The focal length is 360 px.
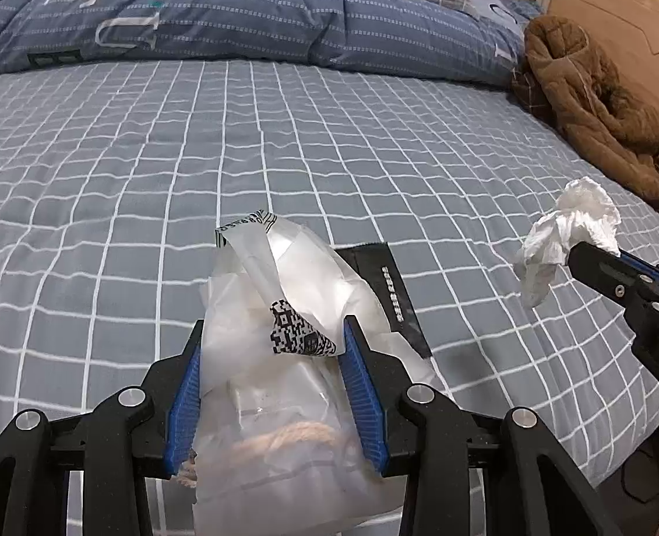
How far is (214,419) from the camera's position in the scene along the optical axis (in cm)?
8.9

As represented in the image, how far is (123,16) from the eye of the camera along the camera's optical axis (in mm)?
515

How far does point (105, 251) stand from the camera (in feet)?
0.84

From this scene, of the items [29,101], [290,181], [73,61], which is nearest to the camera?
[290,181]

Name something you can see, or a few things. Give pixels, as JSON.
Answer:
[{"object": "clear bag", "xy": [278, 386]}]

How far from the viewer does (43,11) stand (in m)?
0.45

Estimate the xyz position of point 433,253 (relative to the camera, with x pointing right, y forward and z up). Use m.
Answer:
(0.102, 0.340, 0.013)

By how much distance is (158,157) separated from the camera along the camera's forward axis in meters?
0.36

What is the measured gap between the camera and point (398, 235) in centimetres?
34.6

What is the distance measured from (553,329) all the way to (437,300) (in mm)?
139

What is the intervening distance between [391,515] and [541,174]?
581 millimetres

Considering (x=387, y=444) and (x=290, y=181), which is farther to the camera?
(x=290, y=181)

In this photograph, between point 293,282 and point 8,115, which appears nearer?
point 293,282

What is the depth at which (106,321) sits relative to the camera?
8.59 inches

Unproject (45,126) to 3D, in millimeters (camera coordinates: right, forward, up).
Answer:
(-426, 387, 214)

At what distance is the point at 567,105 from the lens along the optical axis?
0.69m

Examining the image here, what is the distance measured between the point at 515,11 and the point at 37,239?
1.49 m

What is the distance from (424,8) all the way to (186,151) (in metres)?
0.70
